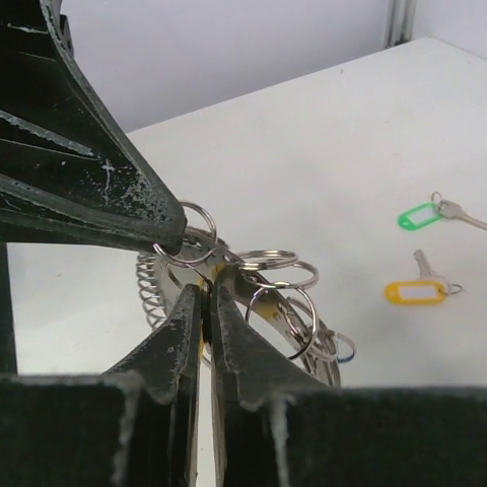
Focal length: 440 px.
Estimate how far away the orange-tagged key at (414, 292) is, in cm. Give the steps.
Actual size ≈ 5.0 cm
Edge pixels: (384, 294), (445, 291)
Size in the image = √((445 - 384)² + (294 - 291)²) = 61 px
Distance from the camera = focal length · actual size / size in the image = 440 · 5.0 / 61 = 36.1 cm
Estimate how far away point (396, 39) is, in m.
0.755
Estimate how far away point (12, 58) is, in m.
0.149
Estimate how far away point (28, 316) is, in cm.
41.1
